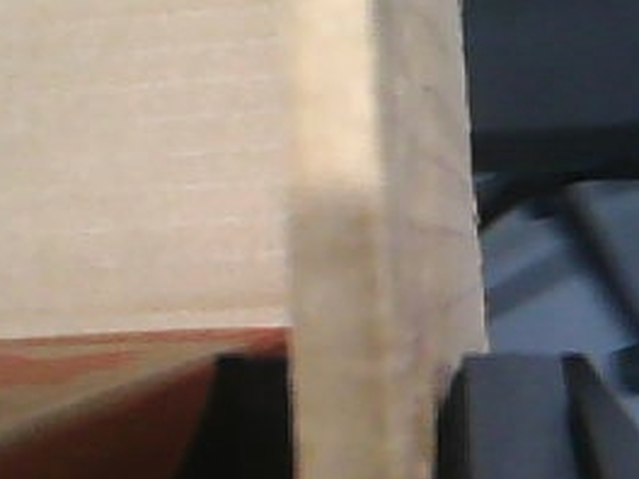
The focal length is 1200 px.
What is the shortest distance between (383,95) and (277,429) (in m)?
0.030

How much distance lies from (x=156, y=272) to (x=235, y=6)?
6.7 centimetres

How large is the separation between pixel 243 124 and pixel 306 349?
22.7 centimetres

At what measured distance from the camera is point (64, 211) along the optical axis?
28.8 centimetres

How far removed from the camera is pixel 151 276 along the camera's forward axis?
0.286 meters

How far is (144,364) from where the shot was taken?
0.212 metres

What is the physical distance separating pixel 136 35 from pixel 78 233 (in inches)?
1.92

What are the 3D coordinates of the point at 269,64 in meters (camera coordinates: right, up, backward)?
(-0.012, 0.044, -0.299)

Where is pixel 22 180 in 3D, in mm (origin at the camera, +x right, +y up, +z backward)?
(-69, 14, -285)

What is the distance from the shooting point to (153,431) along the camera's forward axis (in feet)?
0.541

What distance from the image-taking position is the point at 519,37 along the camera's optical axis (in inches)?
49.83

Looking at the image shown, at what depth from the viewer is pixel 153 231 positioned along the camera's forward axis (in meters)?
0.290

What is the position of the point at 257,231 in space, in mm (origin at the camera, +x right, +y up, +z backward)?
(-15, 2, -301)

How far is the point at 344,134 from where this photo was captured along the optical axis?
0.075 meters

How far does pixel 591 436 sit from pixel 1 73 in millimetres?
217

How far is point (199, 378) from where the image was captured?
195 mm

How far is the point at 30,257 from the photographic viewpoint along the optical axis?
284 millimetres
